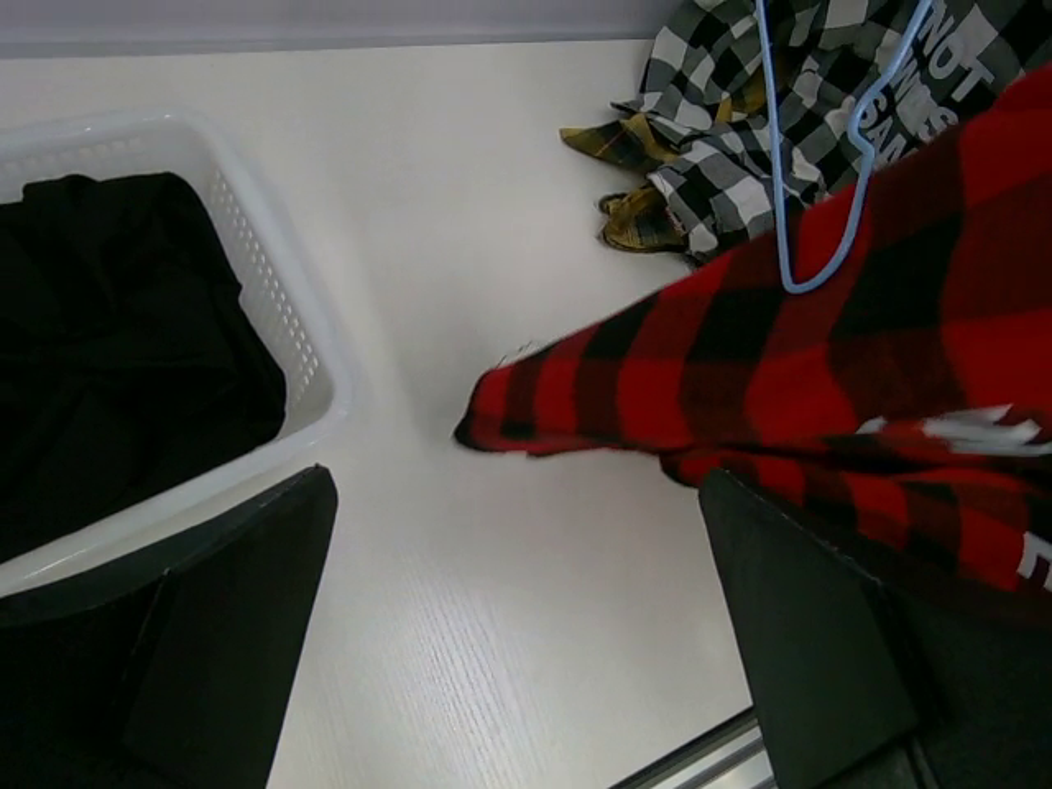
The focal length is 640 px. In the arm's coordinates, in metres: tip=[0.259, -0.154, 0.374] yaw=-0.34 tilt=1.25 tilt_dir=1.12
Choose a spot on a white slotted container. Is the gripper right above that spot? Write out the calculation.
White slotted container: at (119, 143)
Where the gripper would land: (369, 591)
Error right in the image ≈ -0.202 m
Error up in the image ≈ 0.277 m
Image right, in the arm's axes = (cos(yaw), sin(yaw)) = (cos(-0.34), sin(-0.34)) = (0.943, -0.333)
Image up, in the arm's axes = (-sin(yaw), cos(yaw)) = (0.333, 0.943)
Move = error right * image right + error up * image up = -0.202 * (0.943, -0.333) + 0.277 * (0.333, 0.943) = (-0.098, 0.328) m
Target = tip + move = (0.259, -0.154) + (-0.098, 0.328) = (0.161, 0.174) m
Length of the move = sqrt((-0.098)^2 + 0.328^2) = 0.342 m
Lined up (within 0.02 m)? 0.342 >= 0.02, so no
